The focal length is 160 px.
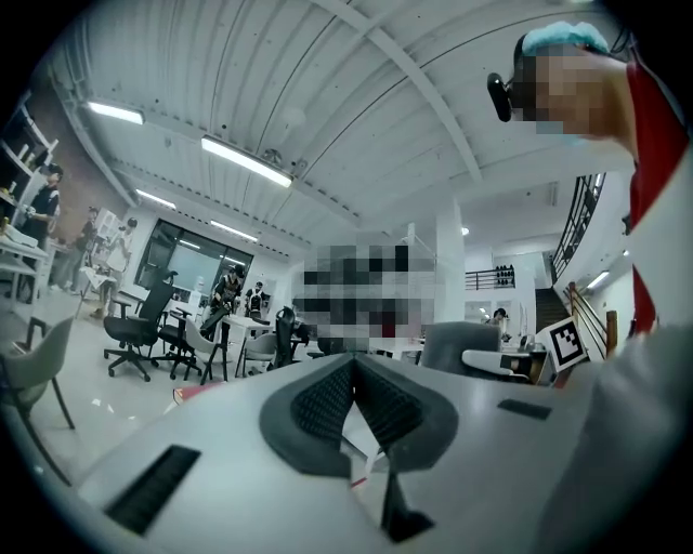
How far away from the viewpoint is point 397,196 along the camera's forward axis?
2.155 meters

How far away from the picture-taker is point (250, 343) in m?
1.705

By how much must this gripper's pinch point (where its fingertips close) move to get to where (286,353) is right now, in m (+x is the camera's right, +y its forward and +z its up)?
(-0.670, 1.441, -0.768)

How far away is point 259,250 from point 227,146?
3980mm

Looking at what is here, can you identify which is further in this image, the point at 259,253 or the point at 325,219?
the point at 259,253

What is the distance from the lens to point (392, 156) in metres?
1.567

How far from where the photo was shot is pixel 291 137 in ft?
4.874

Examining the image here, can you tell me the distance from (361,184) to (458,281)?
1.726 metres

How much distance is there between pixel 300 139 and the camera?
1.500 meters

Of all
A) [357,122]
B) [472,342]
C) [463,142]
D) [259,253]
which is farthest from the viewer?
[259,253]

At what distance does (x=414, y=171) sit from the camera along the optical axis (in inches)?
66.68

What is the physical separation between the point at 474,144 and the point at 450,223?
0.889 meters

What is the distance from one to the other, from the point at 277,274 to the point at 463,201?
16.710 ft

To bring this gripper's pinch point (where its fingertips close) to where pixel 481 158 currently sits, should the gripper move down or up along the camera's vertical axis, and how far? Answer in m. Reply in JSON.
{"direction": "up", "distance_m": 1.315}

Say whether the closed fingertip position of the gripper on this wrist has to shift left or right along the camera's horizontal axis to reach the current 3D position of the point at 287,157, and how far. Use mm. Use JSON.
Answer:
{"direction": "left", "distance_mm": 807}

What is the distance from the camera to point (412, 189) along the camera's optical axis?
197.4 cm

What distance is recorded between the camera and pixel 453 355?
217mm

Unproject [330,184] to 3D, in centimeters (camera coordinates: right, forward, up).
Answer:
(-27.3, 216.8, 130.7)

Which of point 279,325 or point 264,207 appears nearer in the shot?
point 279,325

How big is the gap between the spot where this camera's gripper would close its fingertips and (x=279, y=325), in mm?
1919

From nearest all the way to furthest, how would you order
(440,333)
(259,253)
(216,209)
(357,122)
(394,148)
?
1. (440,333)
2. (357,122)
3. (394,148)
4. (216,209)
5. (259,253)

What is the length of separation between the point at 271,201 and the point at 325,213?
1063mm

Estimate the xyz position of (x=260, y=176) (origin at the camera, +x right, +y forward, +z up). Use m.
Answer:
(-1.393, 2.139, 1.535)

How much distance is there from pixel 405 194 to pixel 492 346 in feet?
7.616

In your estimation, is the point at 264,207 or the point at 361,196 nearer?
the point at 361,196

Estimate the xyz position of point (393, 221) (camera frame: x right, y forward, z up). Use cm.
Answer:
(76.0, 270.8, 93.6)

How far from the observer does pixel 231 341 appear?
3.064 metres
